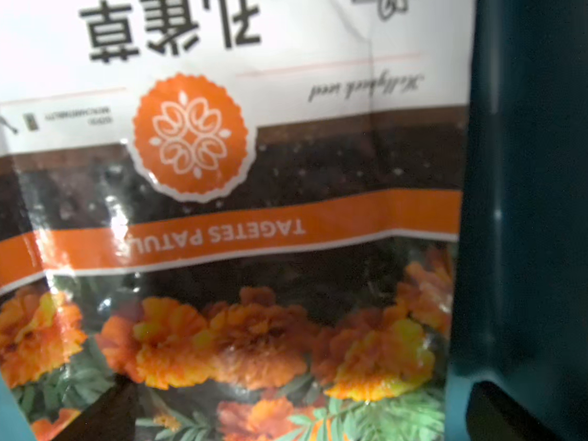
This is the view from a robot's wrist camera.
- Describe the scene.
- A glossy seed packet appears upside down, with its printed text inverted, against a dark blue-green surface. It has a white section with Chinese characters, an orange band and a picture of orange and yellow marigolds. Two dark, blurry gripper tips show at the bottom of the view.
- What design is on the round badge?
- It has a white flower-like outline of petals on an orange background.
- What's the distance to the bag @ (191, 223) from the camera position (cm)? Return JSON.
- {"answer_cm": 7.8}
- Along the viewing direction, how far away is the point at (0, 103) (cm)? Return JSON.
- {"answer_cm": 6.7}
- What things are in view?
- A seed packet with marigolds pictured on it, a dark blue-green surface, and two dark gripper tips at the bottom edge.
